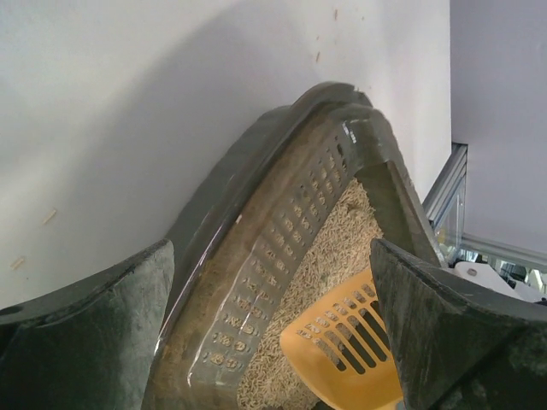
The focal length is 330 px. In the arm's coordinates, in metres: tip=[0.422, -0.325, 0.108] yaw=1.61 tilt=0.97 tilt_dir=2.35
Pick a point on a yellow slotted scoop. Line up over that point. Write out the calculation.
Yellow slotted scoop: pixel (335, 346)
Going straight down, the gripper lands at: (231, 232)
Offset right in the picture ≈ 0.085 m
Offset up in the picture ≈ -0.114 m
Picture right, in the arm's axes = (cos(yaw), sin(yaw)) = (cos(1.61), sin(1.61)) = (-0.039, 0.999)
Picture up, in the arm's axes = (-sin(yaw), cos(yaw)) = (-0.999, -0.039)
Move = offset right × picture right + offset up × picture up = 0.085 × (-0.039, 0.999) + (-0.114) × (-0.999, -0.039) = (0.111, 0.089) m
New position = tip + move = (0.422, -0.325) + (0.111, 0.089) = (0.533, -0.236) m
Length of the move = √(0.111² + 0.089²) = 0.142 m
Already lined up (within 0.02 m)? 0.142 ≥ 0.02, so no
